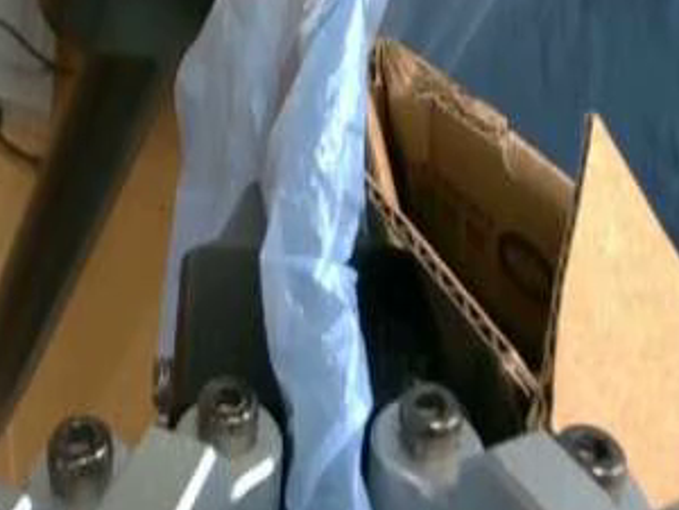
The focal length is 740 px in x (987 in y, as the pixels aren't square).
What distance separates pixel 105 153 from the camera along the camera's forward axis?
0.37 meters

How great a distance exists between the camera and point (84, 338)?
94.8cm

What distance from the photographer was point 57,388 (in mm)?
904

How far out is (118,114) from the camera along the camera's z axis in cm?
35.0

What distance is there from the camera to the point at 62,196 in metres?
0.39

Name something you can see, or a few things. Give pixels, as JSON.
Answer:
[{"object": "liner", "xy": [311, 429]}, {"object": "brown cardboard packet", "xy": [503, 268]}]
